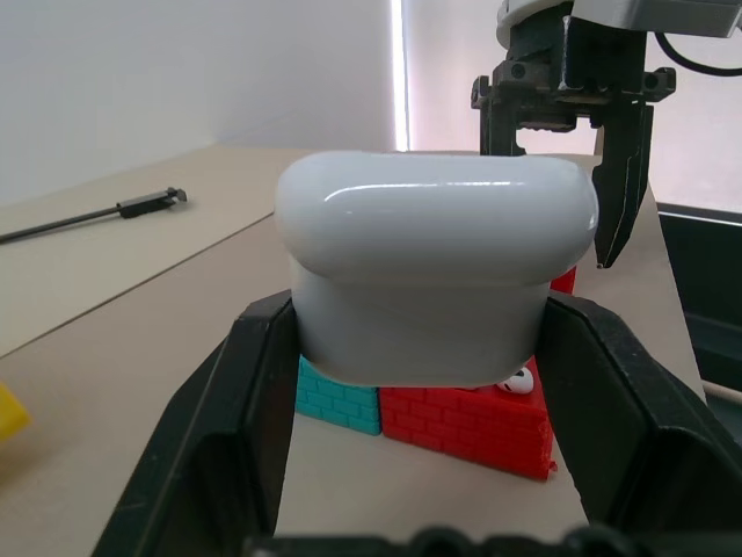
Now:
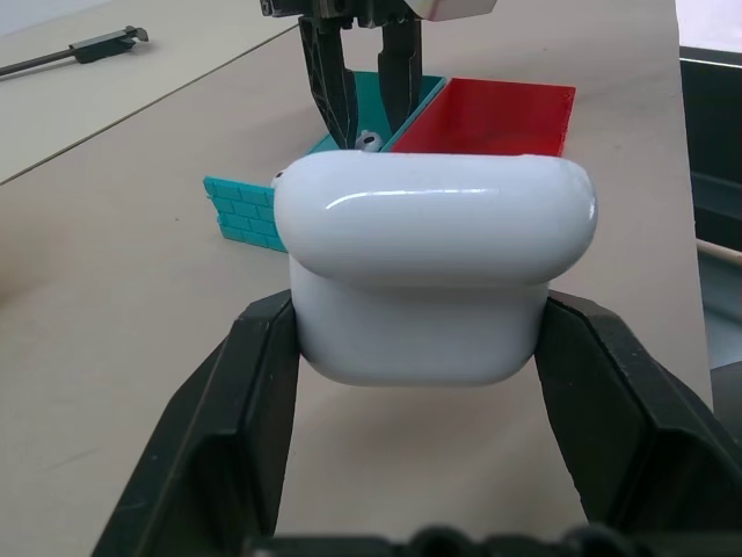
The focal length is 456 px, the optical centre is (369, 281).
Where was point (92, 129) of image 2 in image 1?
[130, 282]
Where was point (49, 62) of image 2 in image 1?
[96, 217]
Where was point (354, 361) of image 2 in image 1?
moved
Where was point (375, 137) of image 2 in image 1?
hidden
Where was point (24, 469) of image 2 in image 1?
out of view
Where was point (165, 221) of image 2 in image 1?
hidden
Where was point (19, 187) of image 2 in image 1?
[59, 338]
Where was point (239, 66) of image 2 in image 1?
[266, 226]
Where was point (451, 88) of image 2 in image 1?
hidden
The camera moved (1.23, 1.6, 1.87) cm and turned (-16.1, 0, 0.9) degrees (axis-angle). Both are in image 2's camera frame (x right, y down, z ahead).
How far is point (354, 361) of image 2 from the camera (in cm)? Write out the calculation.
Same point in image 1: it moved, so can't triangulate
Depth ~ 9.0 cm
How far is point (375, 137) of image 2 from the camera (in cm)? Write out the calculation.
Same point in image 1: hidden, so can't triangulate
Depth ~ 26.2 cm
